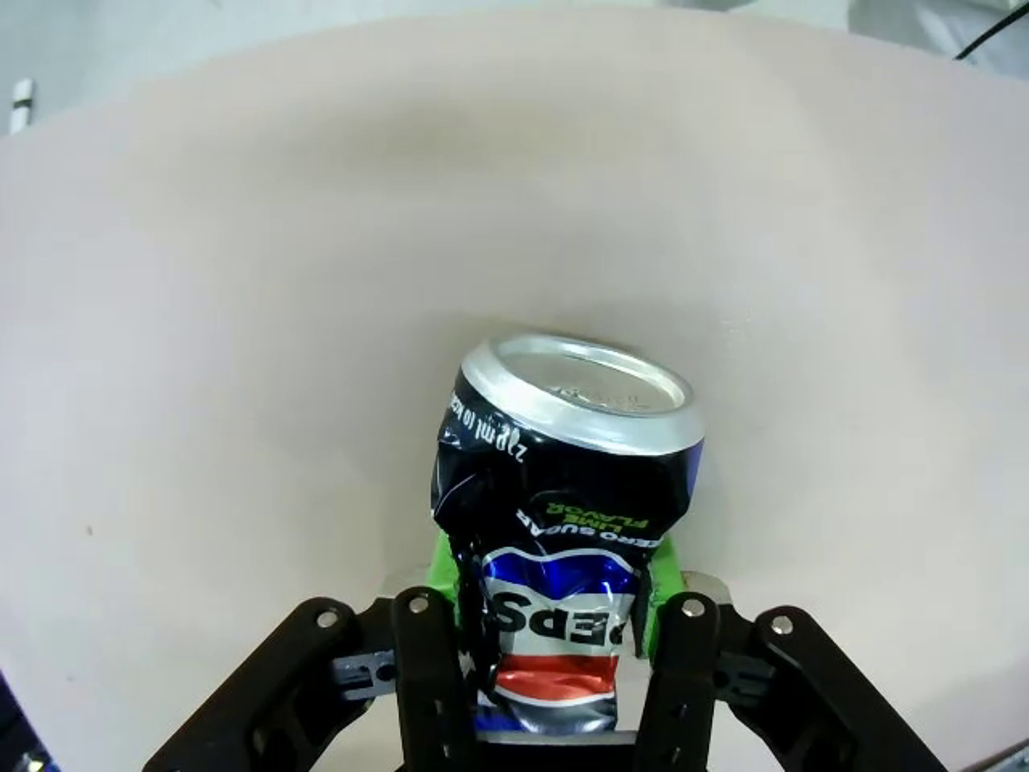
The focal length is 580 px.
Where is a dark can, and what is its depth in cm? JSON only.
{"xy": [573, 438], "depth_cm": 10.3}
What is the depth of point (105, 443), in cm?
15.5
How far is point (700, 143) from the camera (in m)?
0.13
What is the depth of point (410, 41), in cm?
12.4
